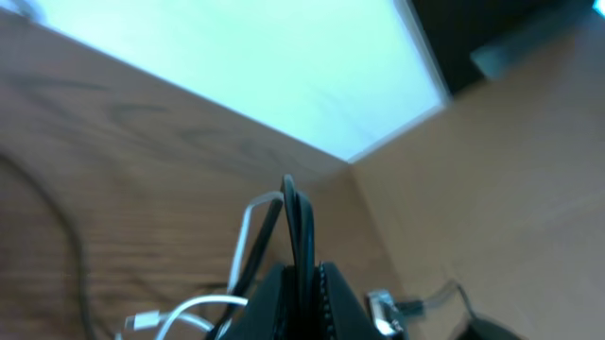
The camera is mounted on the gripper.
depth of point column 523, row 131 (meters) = 0.80
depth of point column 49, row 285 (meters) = 0.25
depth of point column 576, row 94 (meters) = 0.75
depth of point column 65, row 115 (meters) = 0.33
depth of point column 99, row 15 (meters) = 0.38
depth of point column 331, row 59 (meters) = 0.59
